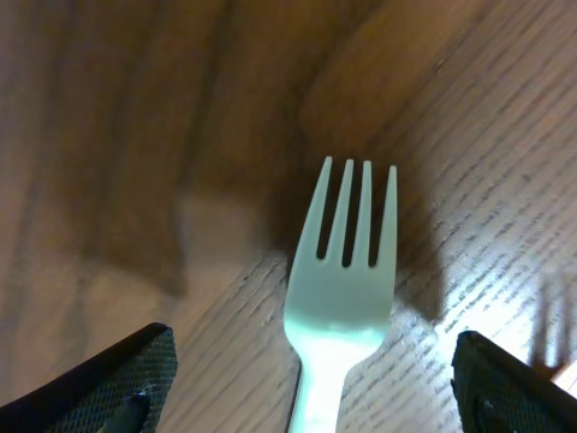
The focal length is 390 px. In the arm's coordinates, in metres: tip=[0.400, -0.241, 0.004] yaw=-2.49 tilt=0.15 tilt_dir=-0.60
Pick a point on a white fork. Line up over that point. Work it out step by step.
White fork: at (337, 308)
Where the gripper would land: (311, 352)
Gap right in the image: about 0.006 m
Gap up in the image: about 0.012 m
Image right, in the arm's axes = (cos(yaw), sin(yaw)) = (cos(-2.49), sin(-2.49)) = (-0.795, -0.606)
Image up, in the arm's axes = (-sin(yaw), cos(yaw)) = (0.606, -0.795)
Move = gap right * image right + gap up * image up = 0.006 * (-0.795, -0.606) + 0.012 * (0.606, -0.795) = (0.003, -0.013) m
New position = tip + move = (0.400, -0.241) + (0.003, -0.013) = (0.403, -0.254) m
Length of the move = sqrt(0.003^2 + (-0.013)^2) = 0.013 m
Lined up already (within 0.02 m)? 0.013 < 0.02, so yes
